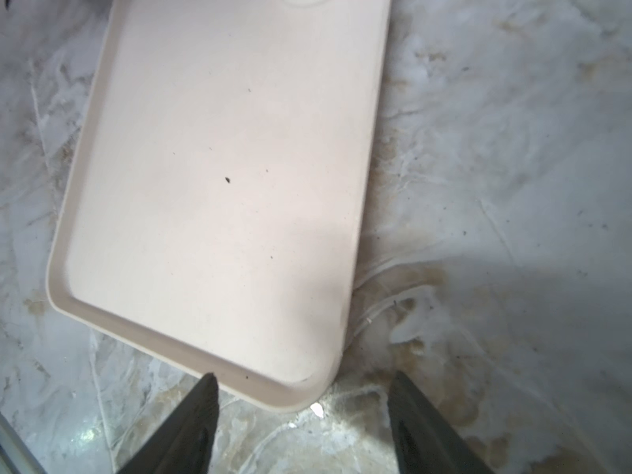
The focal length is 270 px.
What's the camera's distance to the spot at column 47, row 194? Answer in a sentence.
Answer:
The camera is 273 mm from the spot at column 47, row 194.
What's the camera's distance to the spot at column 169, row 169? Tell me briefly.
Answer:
Depth: 200 mm.
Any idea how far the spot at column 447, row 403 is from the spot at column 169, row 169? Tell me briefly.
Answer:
Roughly 220 mm in a straight line.
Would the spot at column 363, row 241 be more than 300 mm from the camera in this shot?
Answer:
No
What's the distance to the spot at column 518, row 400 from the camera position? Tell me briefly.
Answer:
Looks like 108 mm.
